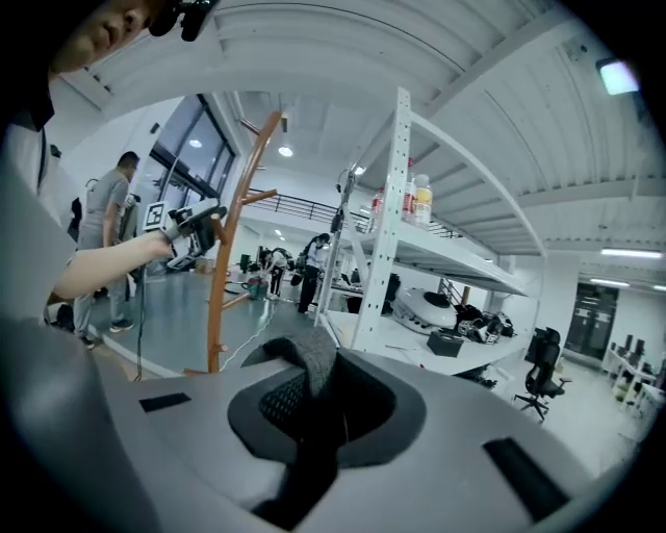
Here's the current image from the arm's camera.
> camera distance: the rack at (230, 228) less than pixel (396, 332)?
yes
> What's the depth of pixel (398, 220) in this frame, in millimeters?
The depth is 365mm.
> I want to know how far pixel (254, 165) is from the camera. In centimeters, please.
Roughly 33.7cm.
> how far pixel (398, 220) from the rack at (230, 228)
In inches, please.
Just about 16.2in.
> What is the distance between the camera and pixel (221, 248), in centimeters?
I'd say 33.9cm.
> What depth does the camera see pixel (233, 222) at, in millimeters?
Its depth is about 341mm.
